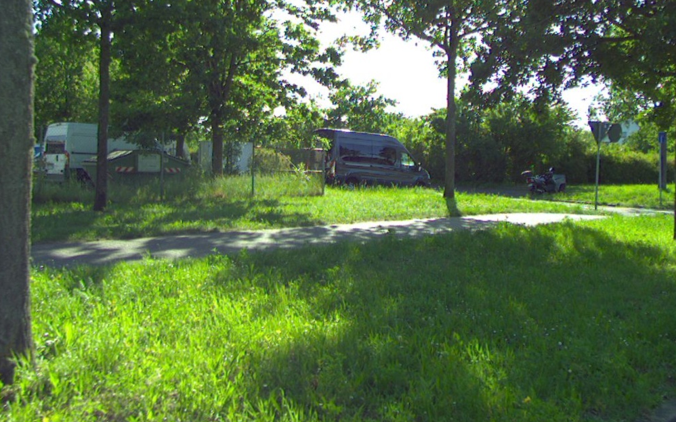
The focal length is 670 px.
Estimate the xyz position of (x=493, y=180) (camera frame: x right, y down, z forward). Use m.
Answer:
(9.28, -1.85, 42.99)

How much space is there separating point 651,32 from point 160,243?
7.22 metres

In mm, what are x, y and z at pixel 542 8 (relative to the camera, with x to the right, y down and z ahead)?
(4018, -3920, 14013)

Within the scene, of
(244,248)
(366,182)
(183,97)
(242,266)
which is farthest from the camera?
(366,182)

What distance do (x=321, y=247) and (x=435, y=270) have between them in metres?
1.64

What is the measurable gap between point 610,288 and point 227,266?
413cm

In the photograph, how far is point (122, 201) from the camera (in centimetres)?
1420

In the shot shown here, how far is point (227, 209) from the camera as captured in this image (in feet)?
43.8

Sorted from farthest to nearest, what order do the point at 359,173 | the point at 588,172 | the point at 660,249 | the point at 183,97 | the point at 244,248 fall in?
the point at 588,172 > the point at 359,173 > the point at 183,97 > the point at 660,249 > the point at 244,248

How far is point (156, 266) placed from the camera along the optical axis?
6794mm

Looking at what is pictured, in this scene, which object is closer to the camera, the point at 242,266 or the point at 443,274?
the point at 242,266

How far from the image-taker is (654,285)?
26.7 ft

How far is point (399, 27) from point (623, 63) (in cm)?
945

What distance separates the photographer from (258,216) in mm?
12531

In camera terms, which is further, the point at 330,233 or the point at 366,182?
the point at 366,182

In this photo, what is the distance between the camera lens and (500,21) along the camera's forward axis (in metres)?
15.0

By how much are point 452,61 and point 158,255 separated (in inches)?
595

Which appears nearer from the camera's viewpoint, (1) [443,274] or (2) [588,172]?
(1) [443,274]

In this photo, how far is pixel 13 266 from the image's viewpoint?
6961mm

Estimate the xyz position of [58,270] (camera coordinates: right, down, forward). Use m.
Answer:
(-2.70, 0.56, 6.23)

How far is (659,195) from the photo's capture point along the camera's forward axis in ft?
106

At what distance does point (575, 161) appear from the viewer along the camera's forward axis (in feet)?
155

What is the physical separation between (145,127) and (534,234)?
36.4 ft
